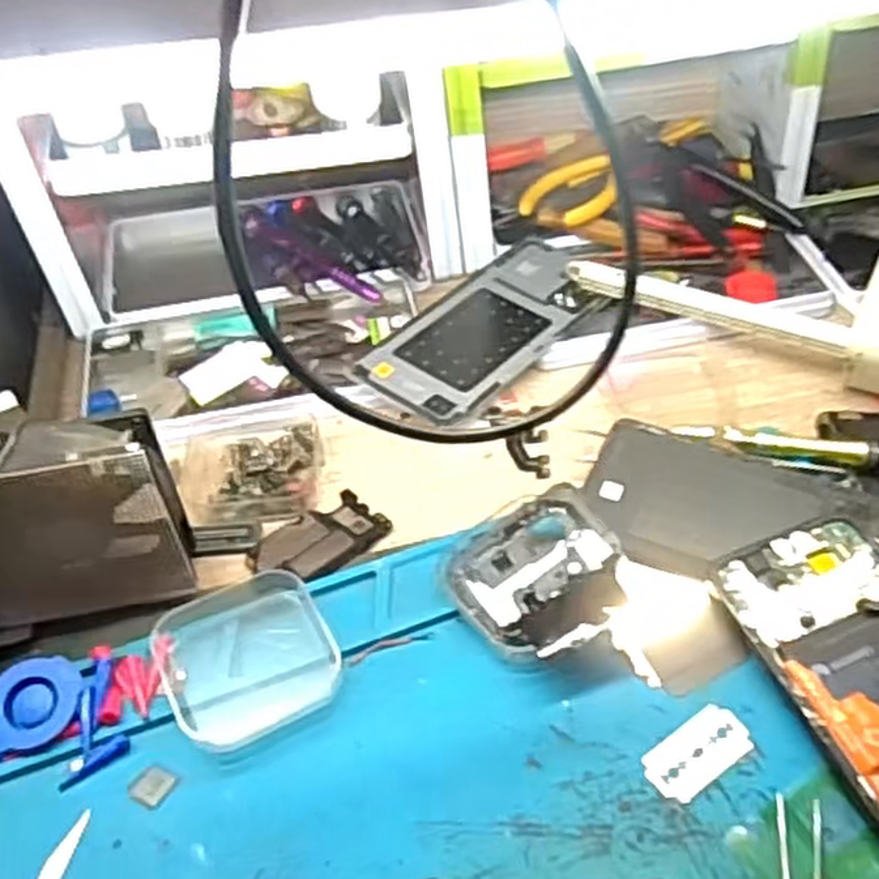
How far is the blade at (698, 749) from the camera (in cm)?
36.6
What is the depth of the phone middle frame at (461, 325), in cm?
52.8
